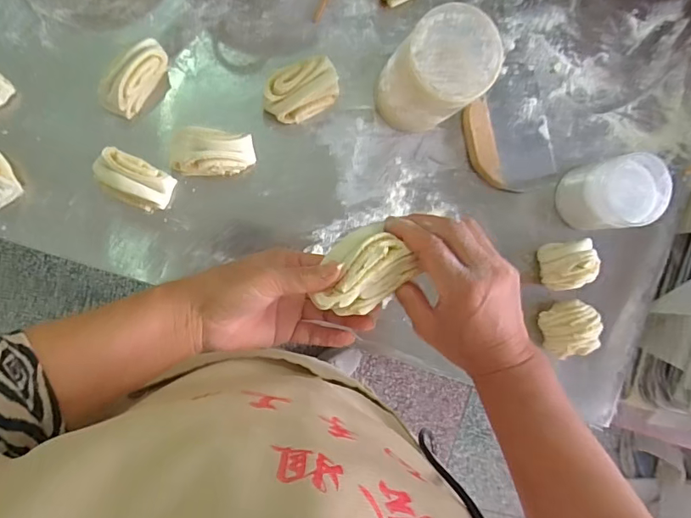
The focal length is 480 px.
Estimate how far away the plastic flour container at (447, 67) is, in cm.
53.4
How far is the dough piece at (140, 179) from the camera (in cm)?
55.6
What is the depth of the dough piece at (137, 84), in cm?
54.5
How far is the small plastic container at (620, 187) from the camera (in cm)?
58.9
